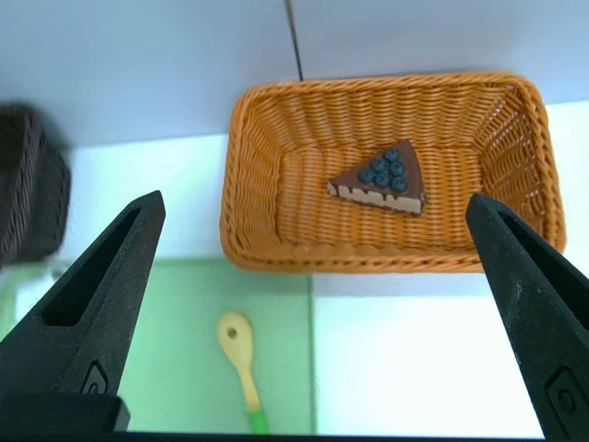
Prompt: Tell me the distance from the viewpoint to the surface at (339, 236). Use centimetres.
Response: 43.7

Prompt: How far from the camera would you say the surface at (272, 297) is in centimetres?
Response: 42.9

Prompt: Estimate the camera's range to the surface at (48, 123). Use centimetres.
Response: 47.8

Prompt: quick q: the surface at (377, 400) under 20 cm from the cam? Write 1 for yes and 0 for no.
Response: 0

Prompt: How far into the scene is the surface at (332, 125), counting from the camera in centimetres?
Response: 45.3

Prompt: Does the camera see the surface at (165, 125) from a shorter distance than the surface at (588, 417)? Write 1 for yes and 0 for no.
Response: 0

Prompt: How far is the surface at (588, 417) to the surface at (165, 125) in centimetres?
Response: 49.7

